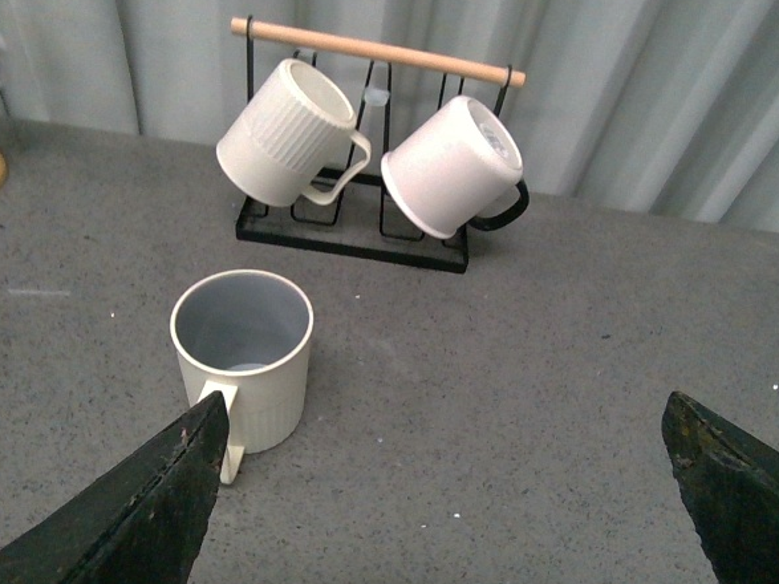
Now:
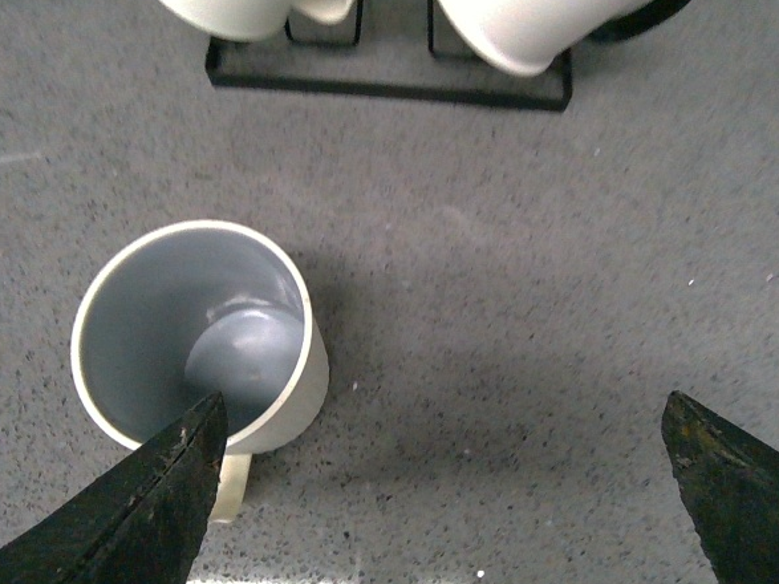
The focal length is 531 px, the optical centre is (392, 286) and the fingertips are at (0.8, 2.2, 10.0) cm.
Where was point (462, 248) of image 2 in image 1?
[397, 342]
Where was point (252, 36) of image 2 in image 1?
[275, 204]
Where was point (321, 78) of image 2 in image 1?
[309, 239]
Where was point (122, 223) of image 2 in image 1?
[164, 308]
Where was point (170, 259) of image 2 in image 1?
[218, 299]
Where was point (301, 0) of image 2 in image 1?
[306, 192]
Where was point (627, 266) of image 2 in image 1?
[506, 360]
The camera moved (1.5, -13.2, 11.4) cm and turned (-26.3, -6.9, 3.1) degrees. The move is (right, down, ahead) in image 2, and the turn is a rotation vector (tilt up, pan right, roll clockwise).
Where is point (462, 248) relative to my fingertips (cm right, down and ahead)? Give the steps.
Match in image 1: (397, 342)
Lens distortion: small
Corrected for the turn = (397, 342) rotated by (26.3, 6.9, -3.1) degrees = (461, 87)
Parallax in y = 87 − 248 = -161 px
Pixels from centre = 87 − 286 = -199 px
Depth = (focal length × move down − pixels from centre × move ahead) / parallax = (531 × (-13.2) − (-199) × 11.4) / (-161) = (-7009.2 − (-2268.6)) / (-161) = -4740.6 / (-161) = 29.4 cm
Right of the camera = (x − centre x) × depth / focal length = (462 − 392) × 29.4 / 531 = 3.9 cm
Down from the camera = (y − centre y) × depth / focal length = (248 − 286) × 29.4 / 531 = -2.1 cm
From the fingertips = (right, down, depth) − fingertips = (3.9, -2.1, 29.4) − (0.8, 2.2, 10.0) = (3.1, -4.3, 19.4) cm
Between the fingers? no
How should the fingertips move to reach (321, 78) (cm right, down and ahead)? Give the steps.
Match in image 1: (309, 239)
Lens distortion: small
Corrected for the turn = (309, 239) rotated by (26.3, 6.9, -3.1) degrees = (356, -31)
Parallax in y = -31 − 78 = -109 px
Pixels from centre = -31 − 286 = -317 px
Depth = (focal length × move down − pixels from centre × move ahead) / parallax = (531 × (-13.2) − (-317) × 11.4) / (-109) = (-7009.2 − (-3613.8)) / (-109) = -3395.4 / (-109) = 31.2 cm
Right of the camera = (x − centre x) × depth / focal length = (321 − 392) × 31.2 / 531 = -4.2 cm
Down from the camera = (y − centre y) × depth / focal length = (78 − 286) × 31.2 / 531 = -12.2 cm
From the fingertips = (right, down, depth) − fingertips = (-4.2, -12.2, 31.2) − (0.8, 2.2, 10.0) = (-5.0, -14.4, 21.2) cm
Between the fingers? no
